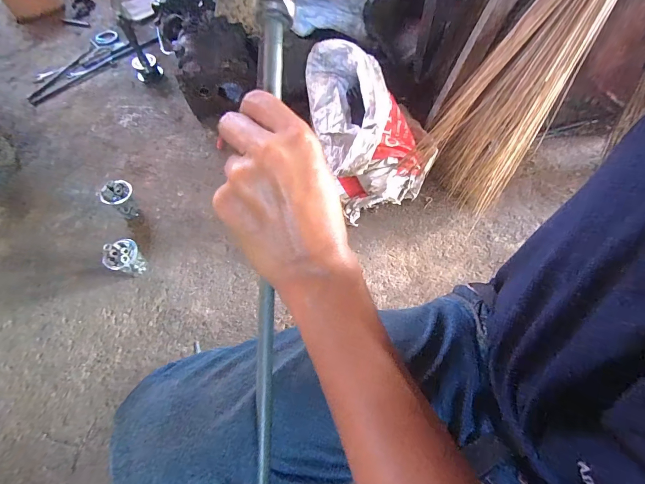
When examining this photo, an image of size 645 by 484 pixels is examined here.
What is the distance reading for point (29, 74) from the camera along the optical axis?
1.225 metres

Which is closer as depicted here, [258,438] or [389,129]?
[258,438]

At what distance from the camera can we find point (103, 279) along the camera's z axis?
83.0 cm

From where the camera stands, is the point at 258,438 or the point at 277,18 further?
the point at 258,438

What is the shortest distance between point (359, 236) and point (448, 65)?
64.5 cm

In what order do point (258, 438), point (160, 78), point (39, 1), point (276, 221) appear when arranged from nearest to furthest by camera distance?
point (276, 221), point (258, 438), point (160, 78), point (39, 1)

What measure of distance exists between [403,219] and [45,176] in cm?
103.4

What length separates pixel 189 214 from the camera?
908mm

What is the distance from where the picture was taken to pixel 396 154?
78.1 centimetres

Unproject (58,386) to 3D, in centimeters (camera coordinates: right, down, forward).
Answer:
(-56.4, 30.9, 72.0)

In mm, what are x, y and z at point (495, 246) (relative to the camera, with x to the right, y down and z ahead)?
(424, 10, 822)

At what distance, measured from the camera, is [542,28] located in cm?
66.8

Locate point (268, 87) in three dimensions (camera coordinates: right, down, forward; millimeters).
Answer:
(-35, -100, 217)

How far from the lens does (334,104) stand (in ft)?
2.691

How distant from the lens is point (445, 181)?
89.0cm

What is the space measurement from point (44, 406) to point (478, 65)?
1203 millimetres

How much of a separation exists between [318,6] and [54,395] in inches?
47.23

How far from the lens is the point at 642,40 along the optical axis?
88.7 centimetres

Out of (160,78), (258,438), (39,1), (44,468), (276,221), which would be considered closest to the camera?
(276,221)

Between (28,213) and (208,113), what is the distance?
1.842 ft

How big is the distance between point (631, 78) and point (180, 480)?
1.356 m

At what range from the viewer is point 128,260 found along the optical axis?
76.0 cm

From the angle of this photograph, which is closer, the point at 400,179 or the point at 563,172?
the point at 400,179
